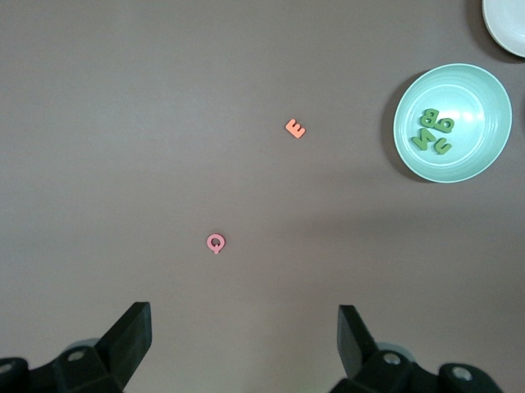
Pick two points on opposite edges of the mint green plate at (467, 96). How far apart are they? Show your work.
Actual size ≈ 19.8 cm
Opposite edges: (452, 64), (452, 182)
Size in pixels = 182 − 64 = 118 px
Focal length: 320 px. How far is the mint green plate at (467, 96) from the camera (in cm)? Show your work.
Depth = focal length × actual size / size in pixels = 320 × 19.8 / 118 = 53.7 cm
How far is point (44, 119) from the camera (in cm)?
57.5
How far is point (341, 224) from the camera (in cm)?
59.8
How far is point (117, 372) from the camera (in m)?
0.119
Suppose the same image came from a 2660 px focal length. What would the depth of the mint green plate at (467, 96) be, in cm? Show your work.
Depth = focal length × actual size / size in pixels = 2660 × 19.8 / 118 = 446.3 cm
